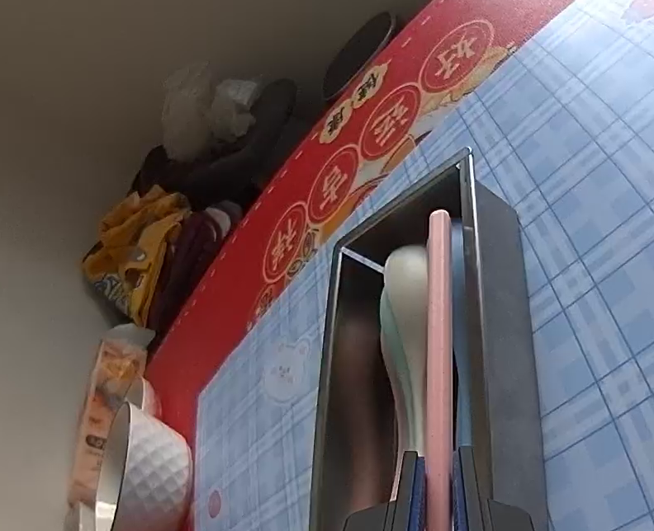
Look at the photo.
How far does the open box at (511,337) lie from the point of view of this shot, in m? ~0.171 m
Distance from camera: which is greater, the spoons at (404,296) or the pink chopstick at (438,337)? the spoons
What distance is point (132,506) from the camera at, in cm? ~38.4 cm
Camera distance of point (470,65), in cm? ~32.5 cm
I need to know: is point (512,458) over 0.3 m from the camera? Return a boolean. false
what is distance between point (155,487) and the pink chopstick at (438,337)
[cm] ~36.1 cm
